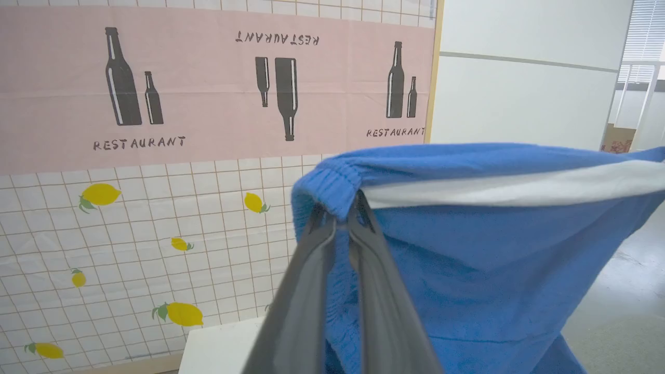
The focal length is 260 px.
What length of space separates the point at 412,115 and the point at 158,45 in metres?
0.59

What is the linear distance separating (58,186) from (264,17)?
1.761 feet

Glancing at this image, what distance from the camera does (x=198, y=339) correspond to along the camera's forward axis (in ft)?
2.14

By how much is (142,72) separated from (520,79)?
3.754ft

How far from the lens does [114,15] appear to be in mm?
436

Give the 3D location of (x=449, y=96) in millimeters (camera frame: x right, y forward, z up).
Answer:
(395, 841, 268)

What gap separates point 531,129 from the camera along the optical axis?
0.99 metres

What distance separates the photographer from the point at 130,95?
18.91 inches

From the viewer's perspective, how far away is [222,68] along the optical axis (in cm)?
51.6

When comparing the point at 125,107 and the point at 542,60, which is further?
the point at 542,60

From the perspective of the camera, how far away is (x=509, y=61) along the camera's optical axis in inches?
33.74

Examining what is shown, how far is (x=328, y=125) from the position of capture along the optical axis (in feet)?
2.02

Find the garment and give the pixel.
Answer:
[482, 249]

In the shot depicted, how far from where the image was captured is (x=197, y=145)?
1.779 feet

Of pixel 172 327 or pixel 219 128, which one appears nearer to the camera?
pixel 219 128

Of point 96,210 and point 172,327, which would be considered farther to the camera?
point 172,327

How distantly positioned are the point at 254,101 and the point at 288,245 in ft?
1.22

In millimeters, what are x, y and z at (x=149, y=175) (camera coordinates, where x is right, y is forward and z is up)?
(-384, 530, 2)
